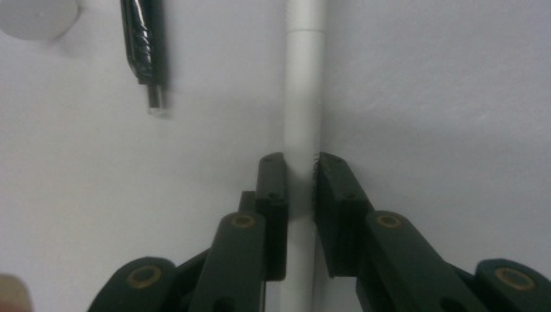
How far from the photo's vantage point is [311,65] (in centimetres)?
8.2

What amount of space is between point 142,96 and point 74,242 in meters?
0.084

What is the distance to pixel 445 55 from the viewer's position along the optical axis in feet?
0.317

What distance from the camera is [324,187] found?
0.082 m

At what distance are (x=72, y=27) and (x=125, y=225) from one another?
3.52 inches

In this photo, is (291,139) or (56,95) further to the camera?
(56,95)

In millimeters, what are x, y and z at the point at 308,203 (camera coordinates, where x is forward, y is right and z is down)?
(91, 11, 15)

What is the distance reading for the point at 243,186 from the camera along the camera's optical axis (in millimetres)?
120

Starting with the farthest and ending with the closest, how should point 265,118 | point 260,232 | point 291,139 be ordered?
point 265,118 → point 291,139 → point 260,232

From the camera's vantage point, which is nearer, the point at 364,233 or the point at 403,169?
the point at 364,233

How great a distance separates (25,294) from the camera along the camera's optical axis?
15.4 centimetres

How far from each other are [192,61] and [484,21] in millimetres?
104

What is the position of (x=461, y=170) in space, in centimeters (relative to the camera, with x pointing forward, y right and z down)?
(10.3, 6.9, 0.6)

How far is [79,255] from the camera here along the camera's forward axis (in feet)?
0.465

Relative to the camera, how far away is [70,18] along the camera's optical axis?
0.113m

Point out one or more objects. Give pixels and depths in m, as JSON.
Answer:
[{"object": "white pen", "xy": [302, 98], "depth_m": 0.084}]

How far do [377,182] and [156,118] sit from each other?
0.310 ft

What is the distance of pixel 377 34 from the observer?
9.9cm
